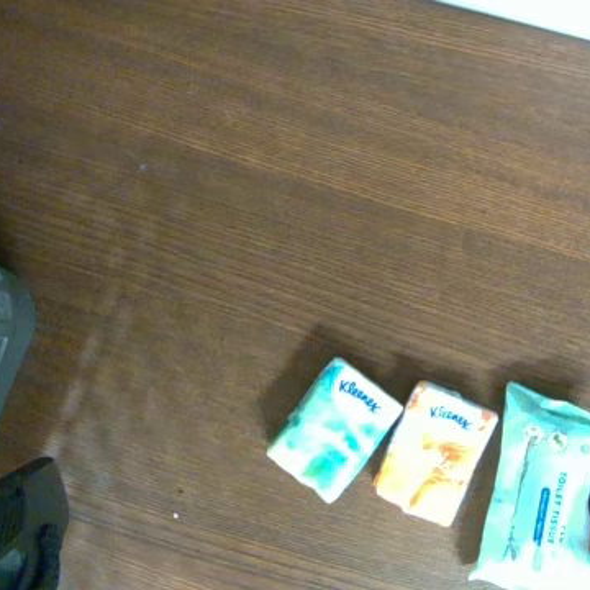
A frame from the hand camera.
[request] length the packet at (446, 428) please
[centimetres] Number only.
[reply] 7.8
[request] Give your best guess for how wide the packet at (446, 428) is. [centimetres] Number only.
[reply] 5.3
[request] Depth estimate for the packet at (446, 428), please. [centimetres] Number only.
[reply] 32.8
